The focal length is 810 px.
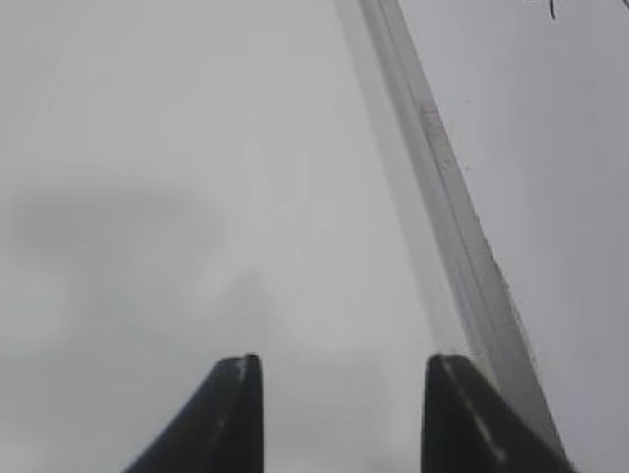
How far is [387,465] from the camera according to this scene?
320 mm

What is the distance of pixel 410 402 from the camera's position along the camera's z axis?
1.095 ft

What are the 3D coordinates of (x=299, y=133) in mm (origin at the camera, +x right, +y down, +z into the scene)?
(-8, -54, 428)

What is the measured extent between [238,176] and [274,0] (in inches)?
5.60

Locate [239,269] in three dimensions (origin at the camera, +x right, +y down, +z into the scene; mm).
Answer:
(-35, 15, 380)

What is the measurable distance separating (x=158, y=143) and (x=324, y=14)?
0.438ft

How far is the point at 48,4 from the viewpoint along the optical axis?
0.51m

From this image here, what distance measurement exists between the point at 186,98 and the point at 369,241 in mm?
142

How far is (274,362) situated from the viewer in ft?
1.15

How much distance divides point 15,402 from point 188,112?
176 millimetres

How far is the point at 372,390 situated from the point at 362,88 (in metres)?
0.18

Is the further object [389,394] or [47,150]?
[47,150]

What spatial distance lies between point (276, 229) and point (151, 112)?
0.11 meters

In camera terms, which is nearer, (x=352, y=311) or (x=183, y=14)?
(x=352, y=311)

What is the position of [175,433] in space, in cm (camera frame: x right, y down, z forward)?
(-1.6, 2.2, 9.4)

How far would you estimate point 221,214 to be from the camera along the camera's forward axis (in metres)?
0.40

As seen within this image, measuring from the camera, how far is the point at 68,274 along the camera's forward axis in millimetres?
385

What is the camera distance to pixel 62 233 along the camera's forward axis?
1.314 ft

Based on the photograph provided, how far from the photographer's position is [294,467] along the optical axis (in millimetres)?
323

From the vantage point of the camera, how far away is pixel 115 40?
0.48 m

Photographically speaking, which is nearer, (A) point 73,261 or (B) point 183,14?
(A) point 73,261
